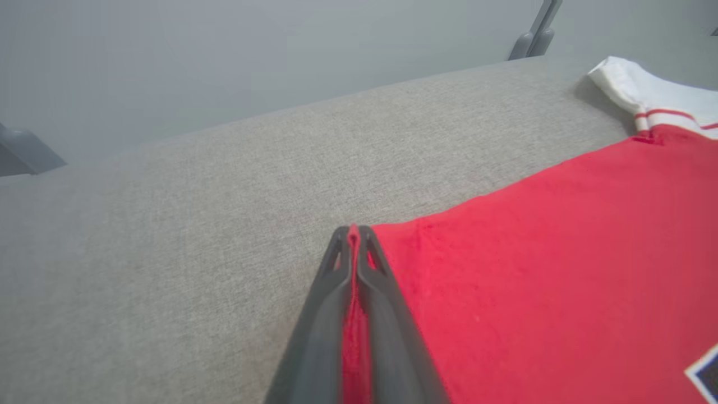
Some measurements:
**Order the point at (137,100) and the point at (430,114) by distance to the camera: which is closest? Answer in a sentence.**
Comparing the point at (137,100) with the point at (430,114), the nearer to the camera is the point at (430,114).

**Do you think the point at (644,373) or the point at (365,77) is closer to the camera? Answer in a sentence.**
Between the point at (365,77) and the point at (644,373), the nearer to the camera turns out to be the point at (644,373).

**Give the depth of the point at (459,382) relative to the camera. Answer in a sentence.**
The estimated depth of the point at (459,382) from the camera is 10.3 cm.

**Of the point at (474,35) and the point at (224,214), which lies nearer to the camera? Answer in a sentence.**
Of the point at (474,35) and the point at (224,214), the shallower in depth is the point at (224,214).

